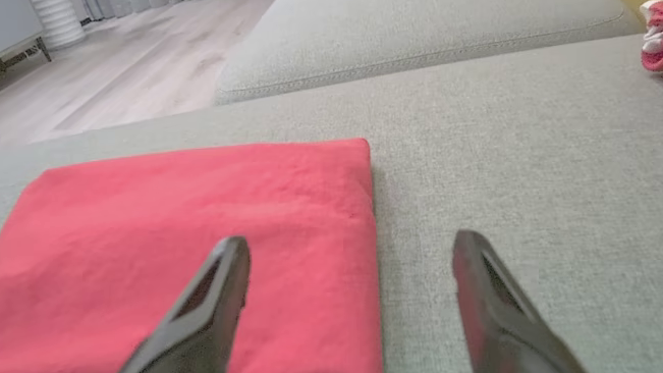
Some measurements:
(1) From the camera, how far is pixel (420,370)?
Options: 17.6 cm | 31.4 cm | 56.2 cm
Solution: 17.6 cm
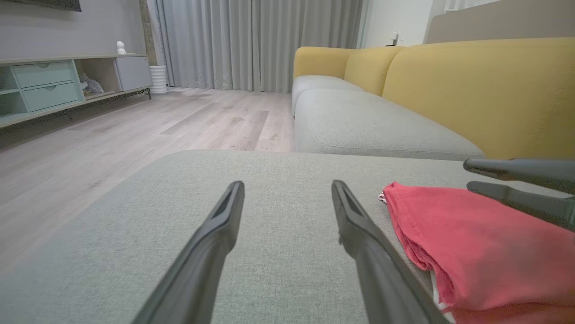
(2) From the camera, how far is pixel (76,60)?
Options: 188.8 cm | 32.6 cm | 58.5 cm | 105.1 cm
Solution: 188.8 cm
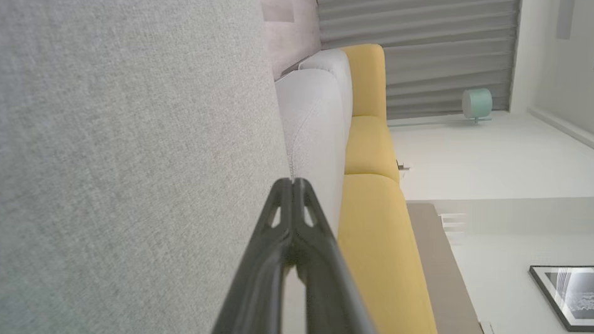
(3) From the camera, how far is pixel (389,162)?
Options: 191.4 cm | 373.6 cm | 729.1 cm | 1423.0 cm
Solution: 191.4 cm
